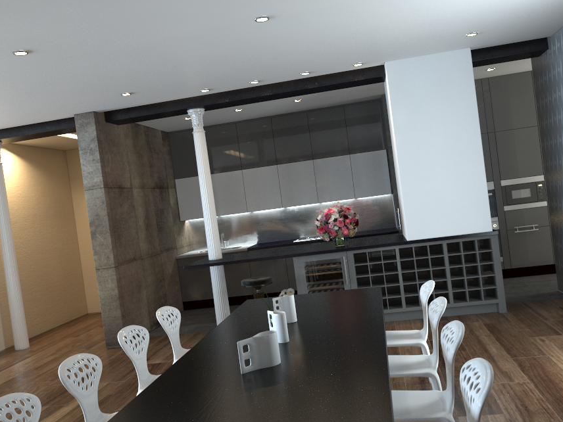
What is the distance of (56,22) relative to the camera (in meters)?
4.00

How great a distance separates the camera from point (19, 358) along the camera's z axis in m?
7.41

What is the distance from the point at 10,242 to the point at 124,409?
20.5ft

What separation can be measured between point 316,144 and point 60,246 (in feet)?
15.3

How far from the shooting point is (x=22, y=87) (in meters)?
5.62

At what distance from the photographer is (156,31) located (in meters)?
4.51

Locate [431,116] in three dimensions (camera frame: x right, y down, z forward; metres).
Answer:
(1.69, -1.07, 6.64)

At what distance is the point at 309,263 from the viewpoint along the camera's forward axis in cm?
696

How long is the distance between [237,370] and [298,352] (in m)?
0.38

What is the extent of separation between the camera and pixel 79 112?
723 centimetres

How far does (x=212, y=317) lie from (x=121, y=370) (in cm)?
251

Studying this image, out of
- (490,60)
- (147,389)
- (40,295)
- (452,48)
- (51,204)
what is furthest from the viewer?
(51,204)

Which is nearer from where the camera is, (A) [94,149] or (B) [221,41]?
(B) [221,41]

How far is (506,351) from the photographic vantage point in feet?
17.0

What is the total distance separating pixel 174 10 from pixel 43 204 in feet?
21.1

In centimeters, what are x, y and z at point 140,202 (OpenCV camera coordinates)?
(-203, -12, 834)

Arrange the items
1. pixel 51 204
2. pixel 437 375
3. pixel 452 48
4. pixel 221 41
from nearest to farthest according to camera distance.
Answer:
pixel 437 375, pixel 221 41, pixel 452 48, pixel 51 204

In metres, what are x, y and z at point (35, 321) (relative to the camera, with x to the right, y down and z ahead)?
(-3.80, 1.70, 8.89)

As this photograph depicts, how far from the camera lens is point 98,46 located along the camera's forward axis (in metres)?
4.69

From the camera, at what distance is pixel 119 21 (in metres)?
4.16

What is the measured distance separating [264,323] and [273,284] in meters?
5.20

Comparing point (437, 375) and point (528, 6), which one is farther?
point (528, 6)

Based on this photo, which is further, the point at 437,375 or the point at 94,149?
the point at 94,149
